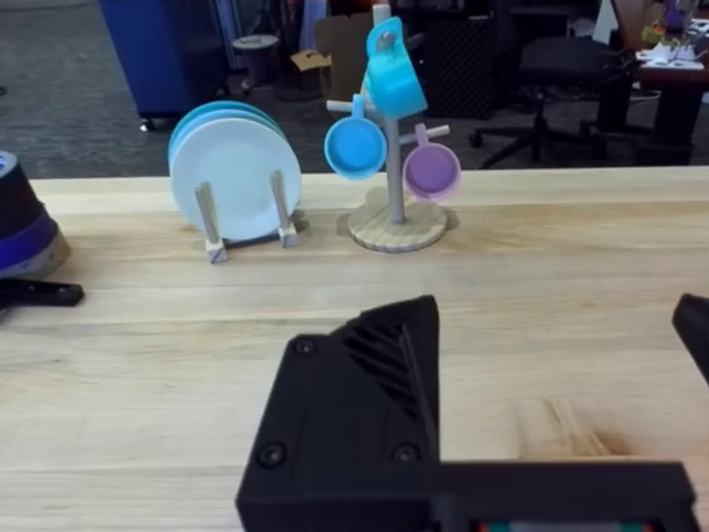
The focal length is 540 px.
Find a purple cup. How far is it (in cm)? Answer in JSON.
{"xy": [432, 164], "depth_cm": 52.9}
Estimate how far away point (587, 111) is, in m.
3.172
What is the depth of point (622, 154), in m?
2.760
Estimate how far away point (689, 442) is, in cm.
34.4
